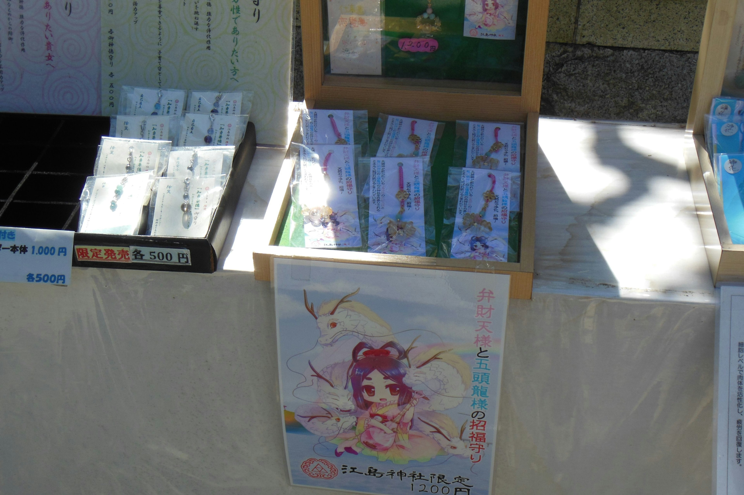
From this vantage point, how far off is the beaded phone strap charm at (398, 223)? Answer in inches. 33.1 in
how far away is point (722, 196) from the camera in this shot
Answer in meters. 0.839 m
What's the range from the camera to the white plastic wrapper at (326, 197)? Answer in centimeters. 86.5 cm
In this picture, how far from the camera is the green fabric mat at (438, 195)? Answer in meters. 0.876 m
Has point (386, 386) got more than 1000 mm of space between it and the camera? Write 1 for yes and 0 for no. 0
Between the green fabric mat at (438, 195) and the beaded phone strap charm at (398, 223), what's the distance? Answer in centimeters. 6.1 cm
